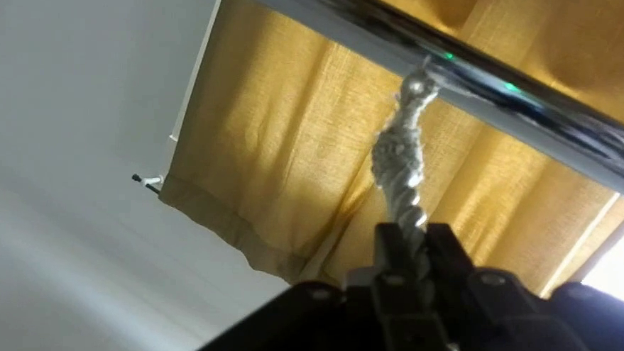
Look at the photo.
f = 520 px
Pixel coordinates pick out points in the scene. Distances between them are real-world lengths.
pixel 478,201 / pixel 72,302 distance ... 3.6 feet.
greater camera distance (pixel 520,74, pixel 210,142) ... Pixel 210,142.
pixel 280,220 camera depth ... 3.8 feet.
